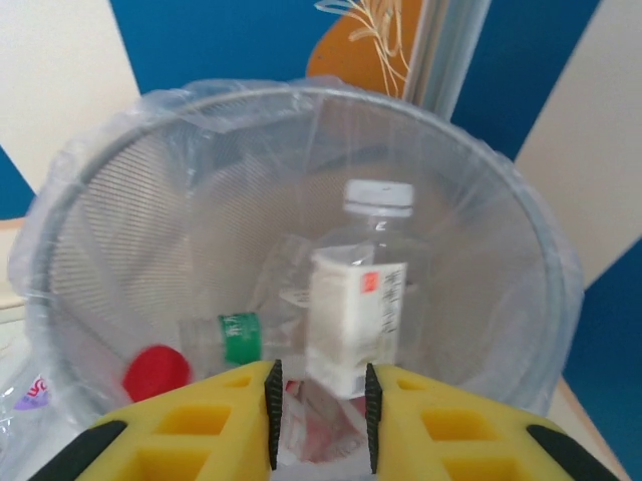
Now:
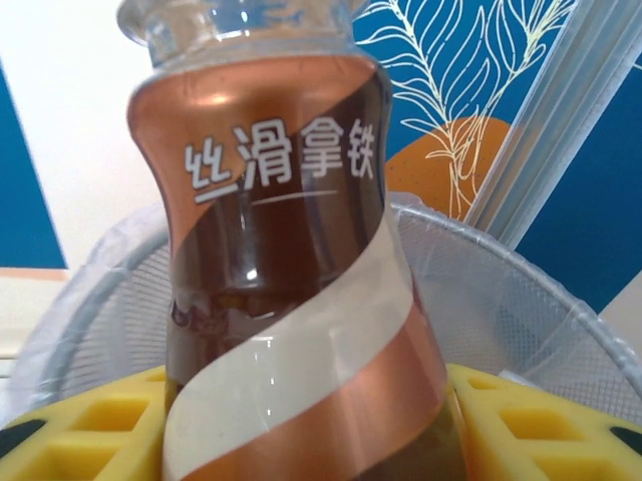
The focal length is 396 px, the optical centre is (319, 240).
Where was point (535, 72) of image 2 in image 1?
out of view
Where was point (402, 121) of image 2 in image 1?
[316, 5]
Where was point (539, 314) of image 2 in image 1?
[451, 160]
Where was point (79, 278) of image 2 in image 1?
[42, 196]
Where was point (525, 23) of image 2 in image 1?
out of view
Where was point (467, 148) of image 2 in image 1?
[389, 22]
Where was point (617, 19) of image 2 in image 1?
out of view
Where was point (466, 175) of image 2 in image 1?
[394, 51]
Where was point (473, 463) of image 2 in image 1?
on the gripper
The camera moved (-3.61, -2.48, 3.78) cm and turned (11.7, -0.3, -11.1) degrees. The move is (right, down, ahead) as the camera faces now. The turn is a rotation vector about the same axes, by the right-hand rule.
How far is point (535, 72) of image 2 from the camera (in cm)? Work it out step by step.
Same point in image 1: out of view, so can't triangulate
Depth ≈ 30.3 cm
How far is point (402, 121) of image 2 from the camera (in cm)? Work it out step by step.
Same point in image 1: (316, 5)
Lens distortion: small
Corrected for the turn = (316, 5) rotated by (-11.7, 0.3, 11.1) degrees = (352, 107)
Disparity in x = 352 − 402 = -50 px
Pixels from centre = 352 − 319 = 33 px
Depth = (focal length × move right − pixels from centre × move ahead) / disparity = (396 × (-3.61) − 33 × 3.78) / (-50) = (-1429.56 − 124.74) / (-50) = -1554.3 / (-50) = 31.1 cm
